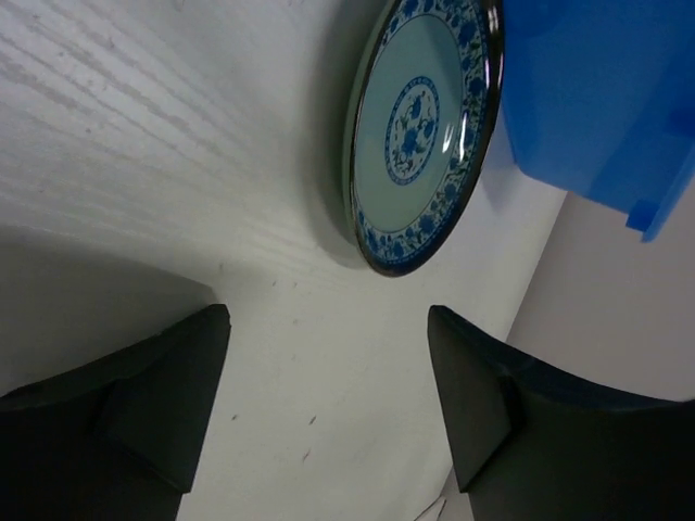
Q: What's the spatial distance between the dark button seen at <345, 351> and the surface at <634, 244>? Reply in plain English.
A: I can't answer that: there isn't a dark button in the photo.
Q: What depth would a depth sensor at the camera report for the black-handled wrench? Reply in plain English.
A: I'd need a view that shows the black-handled wrench, and this one doesn't.
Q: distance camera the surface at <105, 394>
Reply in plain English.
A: 7.3 cm or so.
